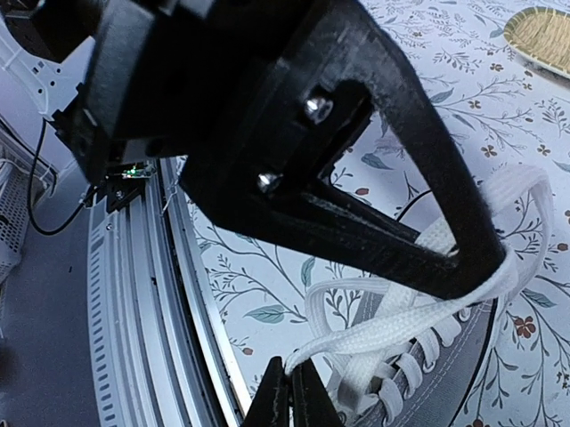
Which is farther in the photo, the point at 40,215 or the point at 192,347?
the point at 40,215

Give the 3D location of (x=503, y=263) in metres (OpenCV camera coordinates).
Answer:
(0.054, 0.013, 0.061)

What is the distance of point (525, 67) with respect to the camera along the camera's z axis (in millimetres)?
243

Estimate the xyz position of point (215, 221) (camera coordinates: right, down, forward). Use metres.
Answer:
(-0.018, 0.003, 0.078)

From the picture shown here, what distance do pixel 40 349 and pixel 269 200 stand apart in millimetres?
454

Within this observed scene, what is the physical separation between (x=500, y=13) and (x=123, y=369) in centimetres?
65.9

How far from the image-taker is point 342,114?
0.224ft

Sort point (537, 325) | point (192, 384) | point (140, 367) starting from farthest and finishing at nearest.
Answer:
1. point (140, 367)
2. point (192, 384)
3. point (537, 325)

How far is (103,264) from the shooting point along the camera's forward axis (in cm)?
32.5

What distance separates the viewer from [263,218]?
0.07 meters

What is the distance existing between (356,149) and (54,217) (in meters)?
0.55

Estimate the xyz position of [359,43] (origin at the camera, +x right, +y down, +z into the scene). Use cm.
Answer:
(1.4, -3.3, 5.1)

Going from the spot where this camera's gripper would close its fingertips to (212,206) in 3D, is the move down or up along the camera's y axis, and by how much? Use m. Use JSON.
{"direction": "up", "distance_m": 0.054}

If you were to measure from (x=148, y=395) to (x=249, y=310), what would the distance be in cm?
12.5

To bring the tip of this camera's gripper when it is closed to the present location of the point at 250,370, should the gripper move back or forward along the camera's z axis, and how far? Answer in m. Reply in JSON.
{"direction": "forward", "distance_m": 0.106}

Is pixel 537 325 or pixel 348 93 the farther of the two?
pixel 537 325

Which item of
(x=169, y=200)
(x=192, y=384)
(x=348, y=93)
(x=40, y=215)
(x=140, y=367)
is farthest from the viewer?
(x=40, y=215)

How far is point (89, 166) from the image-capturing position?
0.197 ft

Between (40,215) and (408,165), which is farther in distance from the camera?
(40,215)

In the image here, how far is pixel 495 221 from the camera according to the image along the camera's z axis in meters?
0.19

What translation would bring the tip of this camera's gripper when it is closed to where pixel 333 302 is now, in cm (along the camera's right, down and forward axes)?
(3.2, 1.2, 11.2)

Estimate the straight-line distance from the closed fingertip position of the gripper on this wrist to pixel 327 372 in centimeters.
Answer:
10.5

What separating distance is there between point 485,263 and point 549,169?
0.697 feet

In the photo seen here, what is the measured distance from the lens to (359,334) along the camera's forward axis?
83 mm

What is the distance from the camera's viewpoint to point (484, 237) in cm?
6.1

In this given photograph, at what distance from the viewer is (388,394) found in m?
0.11

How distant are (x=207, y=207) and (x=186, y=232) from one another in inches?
9.43
